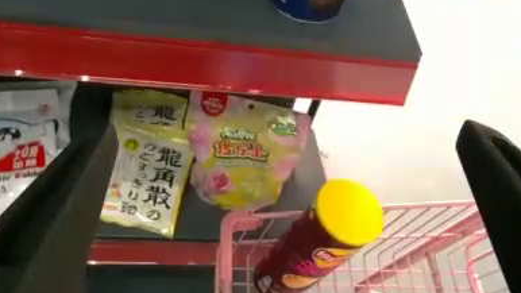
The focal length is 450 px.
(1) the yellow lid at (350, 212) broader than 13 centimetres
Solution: No.
